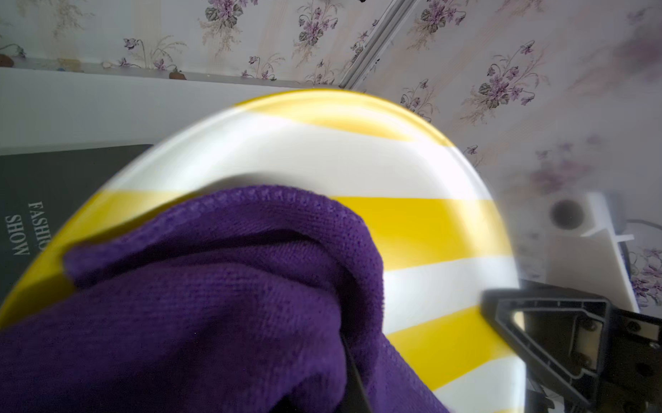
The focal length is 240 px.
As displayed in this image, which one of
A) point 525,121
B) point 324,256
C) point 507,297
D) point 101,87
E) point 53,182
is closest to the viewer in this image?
point 324,256

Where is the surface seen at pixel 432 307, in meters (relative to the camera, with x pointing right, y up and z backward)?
(0.058, -0.055, -0.142)

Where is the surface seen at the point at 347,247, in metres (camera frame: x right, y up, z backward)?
(0.005, -0.012, -0.077)

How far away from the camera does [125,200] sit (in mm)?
63

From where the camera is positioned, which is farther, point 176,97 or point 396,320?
point 176,97

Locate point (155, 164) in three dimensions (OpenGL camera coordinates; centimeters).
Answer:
(-4.9, 1.1, -6.6)

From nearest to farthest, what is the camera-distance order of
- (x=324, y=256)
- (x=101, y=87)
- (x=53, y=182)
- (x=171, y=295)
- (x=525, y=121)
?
(x=171, y=295), (x=324, y=256), (x=53, y=182), (x=101, y=87), (x=525, y=121)

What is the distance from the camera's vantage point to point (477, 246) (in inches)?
6.04

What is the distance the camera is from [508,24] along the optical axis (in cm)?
53.8

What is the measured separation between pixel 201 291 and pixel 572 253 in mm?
263

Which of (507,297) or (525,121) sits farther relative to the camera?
(525,121)

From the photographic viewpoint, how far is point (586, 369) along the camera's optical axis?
160 millimetres

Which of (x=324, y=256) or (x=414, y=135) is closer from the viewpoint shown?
(x=324, y=256)

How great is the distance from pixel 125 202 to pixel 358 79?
2.763 ft

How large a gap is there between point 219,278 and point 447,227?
0.126m

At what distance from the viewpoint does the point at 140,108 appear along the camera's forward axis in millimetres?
383

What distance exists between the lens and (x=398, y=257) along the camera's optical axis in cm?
12.9

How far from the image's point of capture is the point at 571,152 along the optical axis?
52.1 cm

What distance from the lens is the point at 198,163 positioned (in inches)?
2.88

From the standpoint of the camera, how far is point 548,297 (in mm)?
165

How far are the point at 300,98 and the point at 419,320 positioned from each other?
0.126 m

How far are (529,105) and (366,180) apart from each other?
2.079 ft

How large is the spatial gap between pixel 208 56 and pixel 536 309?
62.2cm
